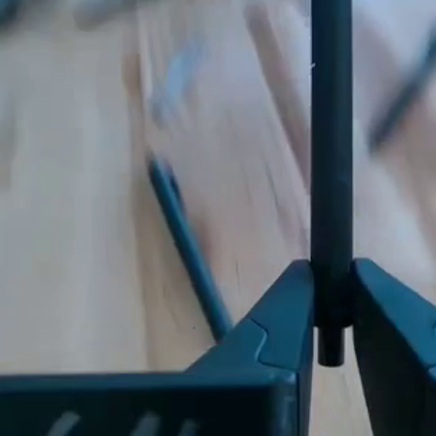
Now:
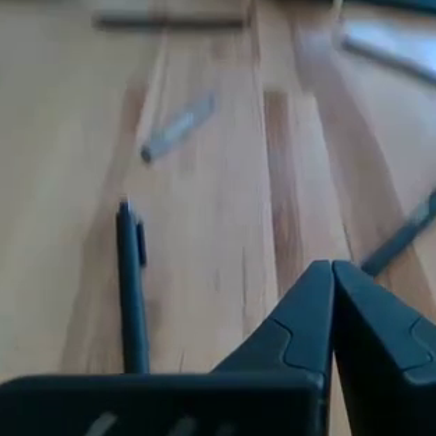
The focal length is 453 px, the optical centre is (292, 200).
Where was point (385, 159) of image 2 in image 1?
[377, 22]
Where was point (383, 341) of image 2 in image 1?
on the gripper
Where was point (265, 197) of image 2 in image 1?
[270, 103]
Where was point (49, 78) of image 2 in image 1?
[58, 84]
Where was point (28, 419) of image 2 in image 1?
on the gripper
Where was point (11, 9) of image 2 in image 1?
[9, 42]
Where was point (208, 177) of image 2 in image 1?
[215, 108]
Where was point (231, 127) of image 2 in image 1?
[223, 56]
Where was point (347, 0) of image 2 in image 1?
out of view
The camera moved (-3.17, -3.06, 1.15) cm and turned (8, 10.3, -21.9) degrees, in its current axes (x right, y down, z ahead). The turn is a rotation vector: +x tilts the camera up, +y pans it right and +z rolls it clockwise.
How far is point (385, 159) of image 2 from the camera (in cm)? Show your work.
Match in image 1: (377, 22)
Lens distortion: small
Without the rotation = (377, 22) rotated by (-8, -10.3, 21.9) degrees = (339, 120)
Disparity in x = 339 - 385 = -46 px
Pixels from centre = 339 - 292 = 47 px
Depth = (focal length × move right - pixels from centre × move ahead) / disparity = (453 × (-3.17) - 47 × 1.15) / (-46) = (-1436.01 - 54.05) / (-46) = -1490.06 / (-46) = 32.4 cm
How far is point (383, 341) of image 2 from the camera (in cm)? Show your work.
Match in image 1: it moves with the camera, so can't triangulate
Depth ≈ 6.6 cm
